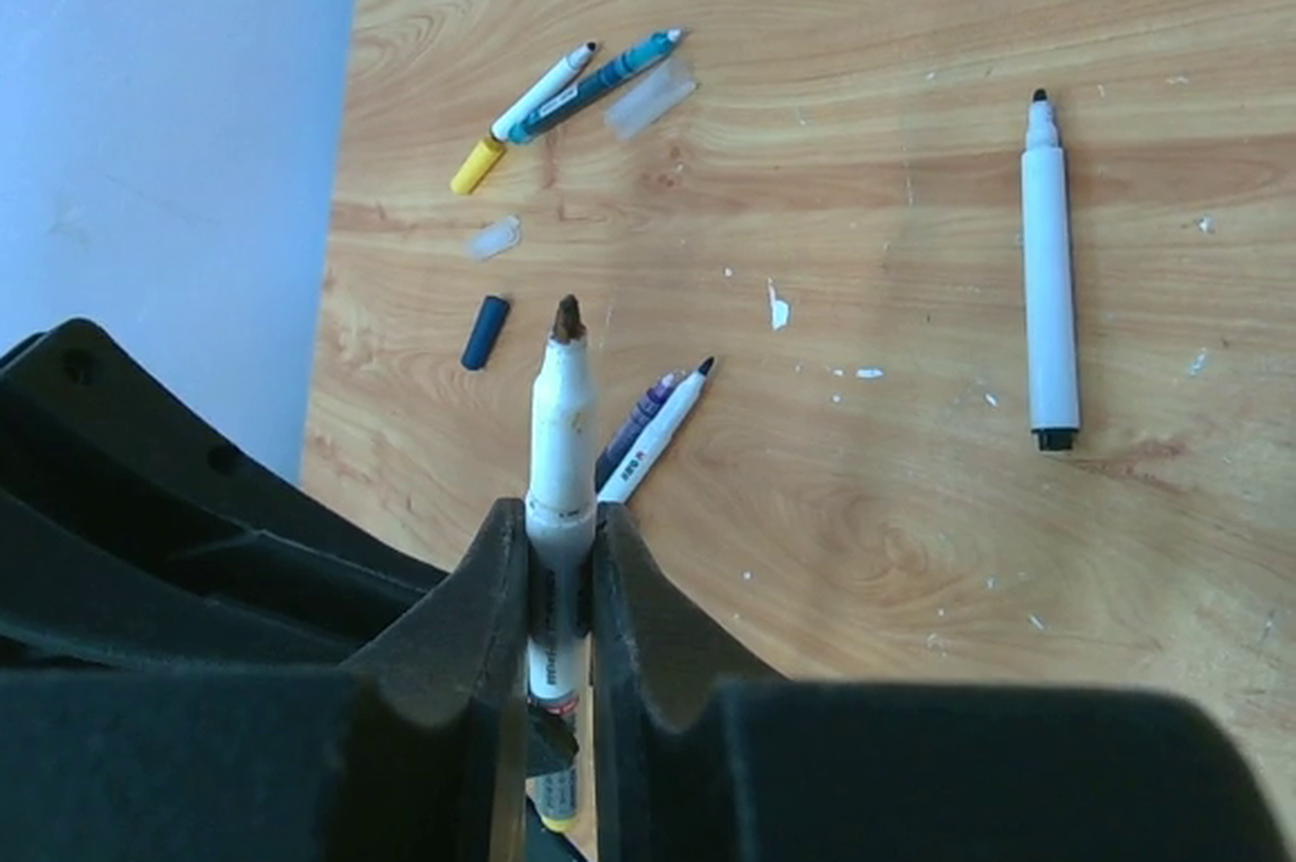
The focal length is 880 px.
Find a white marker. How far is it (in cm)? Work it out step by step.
Position in the image: (1043, 162)
Opposite edges: (1042, 90), (1056, 449)
Size in the image = sqrt((1056 - 1042)^2 + (449 - 90)^2) = 359 px
Real size: about 8.6 cm
Distance = focal length * real size / size in the image = 880 * 8.6 / 359 = 21.1 cm
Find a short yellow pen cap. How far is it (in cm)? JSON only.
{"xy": [490, 151], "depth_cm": 43.7}
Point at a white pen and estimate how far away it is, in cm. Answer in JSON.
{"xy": [654, 438], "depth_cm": 31.7}
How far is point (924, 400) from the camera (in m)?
0.234
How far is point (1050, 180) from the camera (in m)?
0.202
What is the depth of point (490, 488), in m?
0.431
